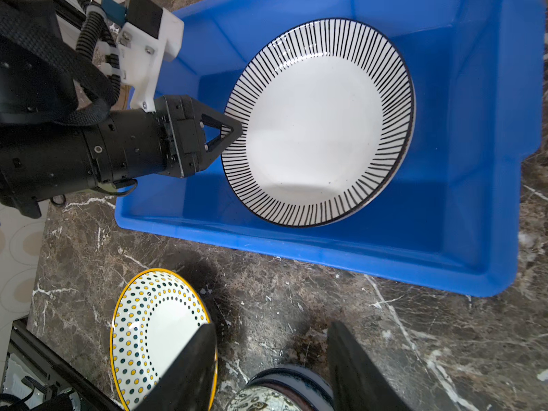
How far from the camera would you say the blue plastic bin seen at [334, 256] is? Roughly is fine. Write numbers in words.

Seventeen centimetres

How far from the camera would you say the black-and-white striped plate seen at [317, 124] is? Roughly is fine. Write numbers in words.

Twenty-five centimetres

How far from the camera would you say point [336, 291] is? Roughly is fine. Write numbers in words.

Twenty-six centimetres

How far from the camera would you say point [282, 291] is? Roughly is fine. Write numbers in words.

Twenty-eight centimetres

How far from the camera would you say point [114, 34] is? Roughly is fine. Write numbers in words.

Nineteen centimetres

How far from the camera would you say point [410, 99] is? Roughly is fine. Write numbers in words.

Nineteen centimetres

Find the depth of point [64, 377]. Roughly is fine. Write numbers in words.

Forty-three centimetres

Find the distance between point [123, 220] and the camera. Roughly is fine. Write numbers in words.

Twenty-seven centimetres

